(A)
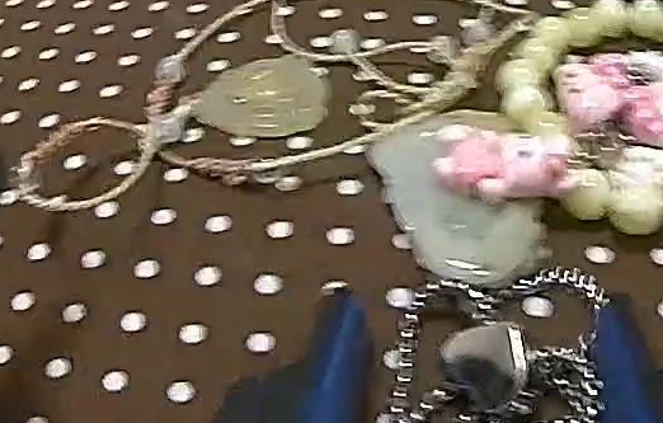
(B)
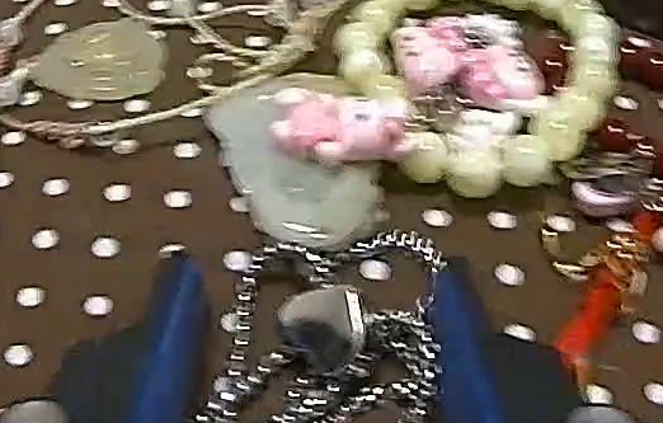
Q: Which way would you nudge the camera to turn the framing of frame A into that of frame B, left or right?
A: right
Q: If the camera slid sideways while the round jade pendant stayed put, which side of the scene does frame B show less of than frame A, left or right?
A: left
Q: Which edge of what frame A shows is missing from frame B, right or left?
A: left
